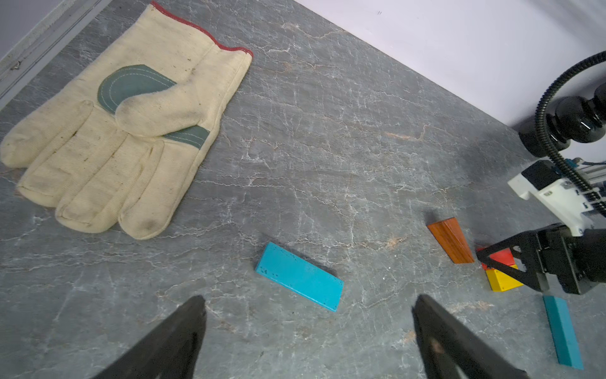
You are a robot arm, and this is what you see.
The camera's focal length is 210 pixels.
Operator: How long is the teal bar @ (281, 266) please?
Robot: approximately 9.0 cm
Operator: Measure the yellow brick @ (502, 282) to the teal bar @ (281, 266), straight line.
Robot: approximately 33.5 cm
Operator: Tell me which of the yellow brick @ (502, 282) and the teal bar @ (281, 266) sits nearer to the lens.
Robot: the teal bar
